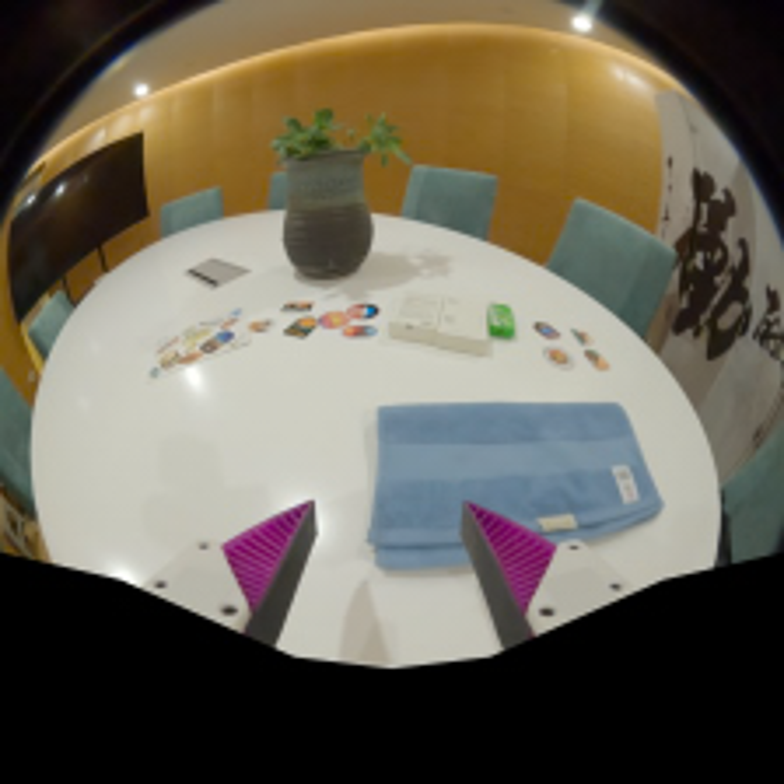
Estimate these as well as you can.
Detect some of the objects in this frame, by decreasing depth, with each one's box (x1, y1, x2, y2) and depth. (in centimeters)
- teal chair: [266, 172, 287, 210], 152.6 cm
- teal chair: [161, 186, 224, 238], 142.4 cm
- teal chair: [402, 164, 497, 238], 125.5 cm
- teal chair: [546, 200, 676, 336], 79.0 cm
- gray notebook: [186, 259, 248, 287], 72.4 cm
- gray ceramic vase: [284, 150, 374, 280], 52.0 cm
- round colorful sticker: [318, 312, 350, 329], 51.0 cm
- green packet: [486, 304, 514, 340], 48.8 cm
- white box: [388, 294, 444, 343], 45.8 cm
- white box: [434, 298, 490, 357], 45.7 cm
- round colorful sticker: [542, 346, 574, 368], 45.4 cm
- green plant: [270, 108, 410, 164], 39.5 cm
- blue towel: [368, 402, 662, 570], 28.0 cm

